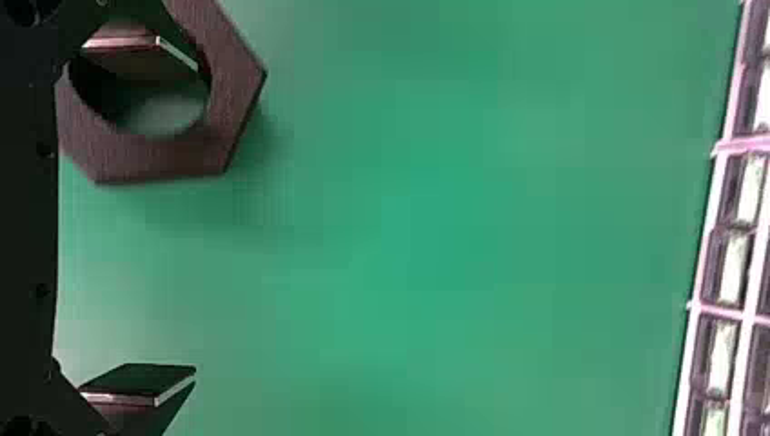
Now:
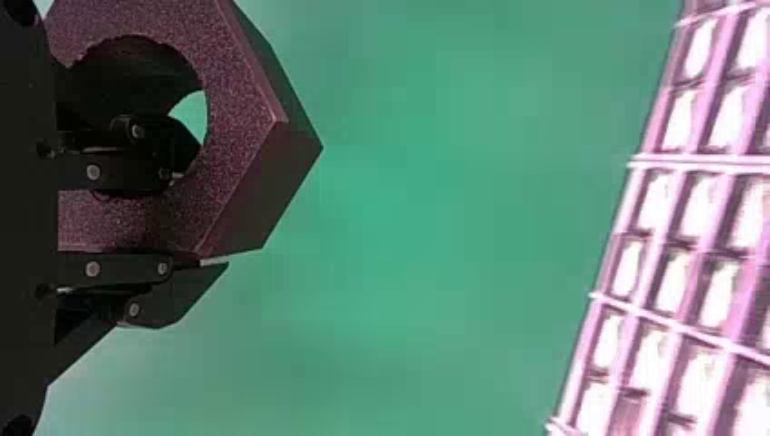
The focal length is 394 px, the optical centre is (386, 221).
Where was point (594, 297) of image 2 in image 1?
[692, 306]
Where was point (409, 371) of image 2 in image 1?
[498, 408]
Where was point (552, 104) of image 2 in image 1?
[622, 93]
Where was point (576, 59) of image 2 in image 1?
[641, 43]
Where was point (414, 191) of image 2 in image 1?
[488, 196]
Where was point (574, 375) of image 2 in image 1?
[682, 400]
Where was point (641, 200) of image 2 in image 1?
[733, 192]
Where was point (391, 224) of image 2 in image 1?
[466, 234]
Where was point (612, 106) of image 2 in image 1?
[684, 92]
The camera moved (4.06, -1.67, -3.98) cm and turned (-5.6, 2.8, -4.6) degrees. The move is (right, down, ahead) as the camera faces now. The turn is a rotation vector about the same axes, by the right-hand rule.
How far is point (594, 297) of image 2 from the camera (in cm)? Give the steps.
Match in image 1: (692, 306)
Lens distortion: small
Corrected for the turn = (692, 306) rotated by (5.6, -2.8, 4.6) degrees = (651, 286)
Disparity in x = 651 - 594 = 57 px
Pixels from centre = 651 - 386 = 265 px
Depth = (focal length * move right - pixels from centre * move ahead) / disparity = (394 * 4.06 - 265 * (-3.98)) / 57 = (1599.64 - (-1054.7)) / 57 = 2654.34 / 57 = 46.6 cm
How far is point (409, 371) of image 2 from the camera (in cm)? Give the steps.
Match in image 1: (498, 408)
Lens distortion: small
Corrected for the turn = (498, 408) rotated by (5.6, -2.8, 4.6) degrees = (460, 368)
Disparity in x = 460 - 409 = 51 px
Pixels from centre = 460 - 386 = 74 px
Depth = (focal length * move right - pixels from centre * move ahead) / disparity = (394 * 4.06 - 74 * (-3.98)) / 51 = (1599.64 - (-294.52)) / 51 = 1894.16 / 51 = 37.1 cm
